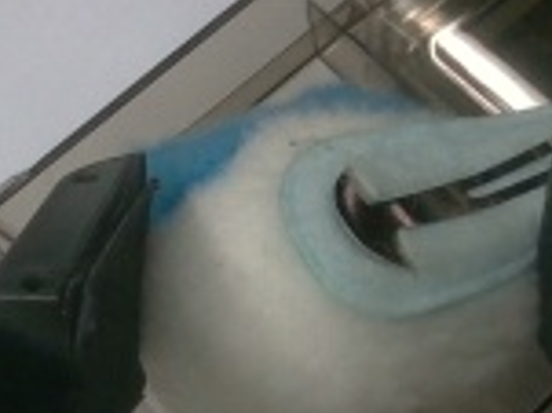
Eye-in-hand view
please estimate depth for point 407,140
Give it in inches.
3.8 in
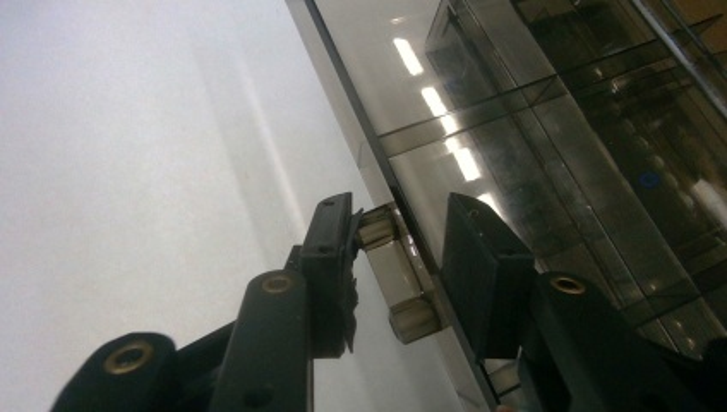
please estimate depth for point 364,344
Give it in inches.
6.5 in
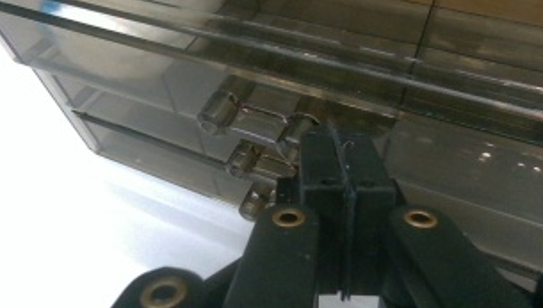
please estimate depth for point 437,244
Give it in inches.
2.5 in
